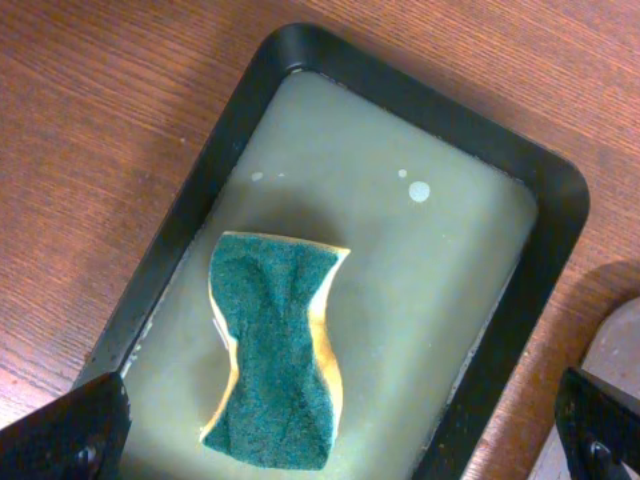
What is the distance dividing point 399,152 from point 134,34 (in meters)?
0.175

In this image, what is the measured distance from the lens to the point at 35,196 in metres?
0.260

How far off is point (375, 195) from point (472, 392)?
125mm

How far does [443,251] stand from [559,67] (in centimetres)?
14.0

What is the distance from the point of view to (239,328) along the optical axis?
0.222 m

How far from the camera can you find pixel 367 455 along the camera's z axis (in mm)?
248

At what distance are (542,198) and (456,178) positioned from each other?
2.05 inches

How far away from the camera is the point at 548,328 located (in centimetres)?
25.4

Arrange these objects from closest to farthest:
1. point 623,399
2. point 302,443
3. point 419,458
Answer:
1. point 623,399
2. point 302,443
3. point 419,458

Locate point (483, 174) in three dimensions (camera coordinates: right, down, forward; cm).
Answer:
(9.8, -4.0, 25.4)

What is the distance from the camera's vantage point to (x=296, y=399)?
0.219m

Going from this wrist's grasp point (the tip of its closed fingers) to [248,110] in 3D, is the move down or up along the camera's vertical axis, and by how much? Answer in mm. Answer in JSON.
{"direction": "up", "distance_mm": 105}

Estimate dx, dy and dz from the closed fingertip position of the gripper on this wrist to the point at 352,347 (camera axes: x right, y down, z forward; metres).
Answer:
(0.015, 0.028, 0.156)

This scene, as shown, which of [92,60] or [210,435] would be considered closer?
[210,435]

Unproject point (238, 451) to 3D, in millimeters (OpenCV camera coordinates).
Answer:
(-41, 106, 218)

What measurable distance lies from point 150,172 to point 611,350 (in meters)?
0.296

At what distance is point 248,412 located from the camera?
0.218m

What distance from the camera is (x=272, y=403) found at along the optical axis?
0.218 meters

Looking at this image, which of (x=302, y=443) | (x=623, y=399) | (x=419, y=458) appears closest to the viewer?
(x=623, y=399)

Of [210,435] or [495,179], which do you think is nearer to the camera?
[210,435]

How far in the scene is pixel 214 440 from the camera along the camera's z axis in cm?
22.1

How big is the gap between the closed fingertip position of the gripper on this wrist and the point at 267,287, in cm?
13.0

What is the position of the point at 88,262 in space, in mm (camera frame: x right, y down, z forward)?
(-133, 13, 257)

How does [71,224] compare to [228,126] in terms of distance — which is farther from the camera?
[71,224]

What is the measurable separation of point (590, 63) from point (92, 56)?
12.07 inches

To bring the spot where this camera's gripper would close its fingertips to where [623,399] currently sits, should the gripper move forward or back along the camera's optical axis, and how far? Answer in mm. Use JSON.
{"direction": "back", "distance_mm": 23}

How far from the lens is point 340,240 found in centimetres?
25.3
